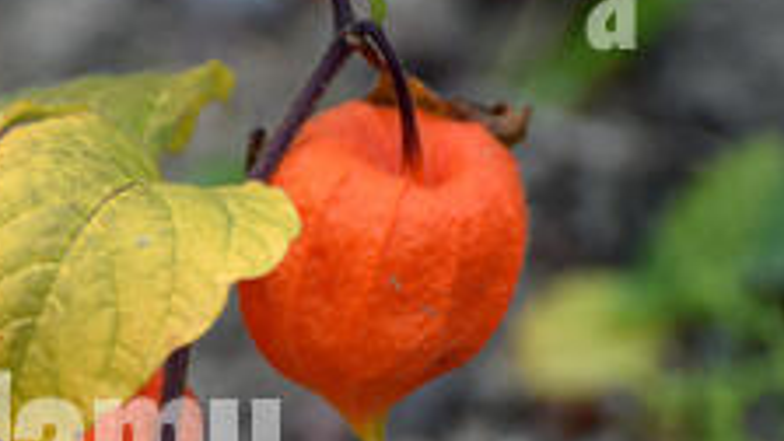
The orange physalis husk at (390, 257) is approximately 5 cm in width.
